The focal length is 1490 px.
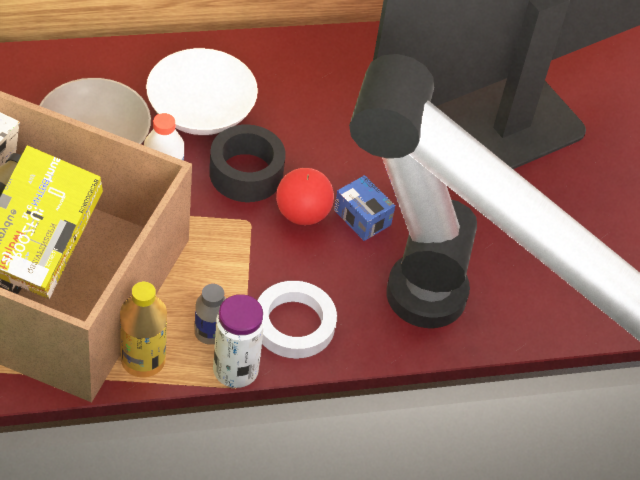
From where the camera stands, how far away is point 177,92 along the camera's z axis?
230.1 cm

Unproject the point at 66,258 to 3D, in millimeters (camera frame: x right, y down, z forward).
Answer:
(-333, 24, 1954)

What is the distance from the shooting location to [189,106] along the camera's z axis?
2.291 meters

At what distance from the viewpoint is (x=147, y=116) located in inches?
87.61

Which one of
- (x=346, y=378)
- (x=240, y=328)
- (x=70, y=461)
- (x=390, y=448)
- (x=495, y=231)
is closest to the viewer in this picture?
(x=70, y=461)

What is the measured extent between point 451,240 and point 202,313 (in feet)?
1.134

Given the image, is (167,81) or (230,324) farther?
(167,81)

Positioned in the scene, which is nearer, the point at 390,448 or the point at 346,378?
the point at 390,448

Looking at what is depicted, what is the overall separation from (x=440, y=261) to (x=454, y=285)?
0.167 ft

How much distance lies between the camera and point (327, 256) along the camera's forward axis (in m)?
2.145

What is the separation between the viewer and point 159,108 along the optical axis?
7.394 ft

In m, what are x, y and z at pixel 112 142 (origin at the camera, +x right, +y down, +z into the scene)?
(-0.282, -0.133, 2.021)

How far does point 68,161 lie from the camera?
2.093 m

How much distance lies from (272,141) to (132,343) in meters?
0.429

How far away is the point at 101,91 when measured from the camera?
2.265m

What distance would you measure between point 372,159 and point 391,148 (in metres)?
0.440

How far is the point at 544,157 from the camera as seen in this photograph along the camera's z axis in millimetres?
2303
